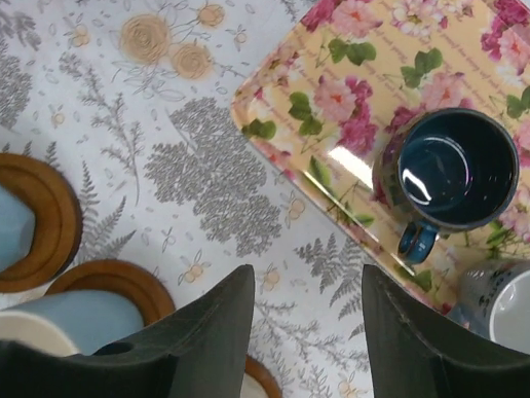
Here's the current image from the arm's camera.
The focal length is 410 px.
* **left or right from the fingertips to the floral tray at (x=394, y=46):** right
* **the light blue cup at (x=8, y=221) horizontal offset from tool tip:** 0.205 m to the left
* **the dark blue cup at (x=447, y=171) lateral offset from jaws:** 0.102 m to the right
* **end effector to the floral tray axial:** 0.222 m
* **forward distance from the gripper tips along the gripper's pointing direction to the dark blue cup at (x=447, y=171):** 0.142 m
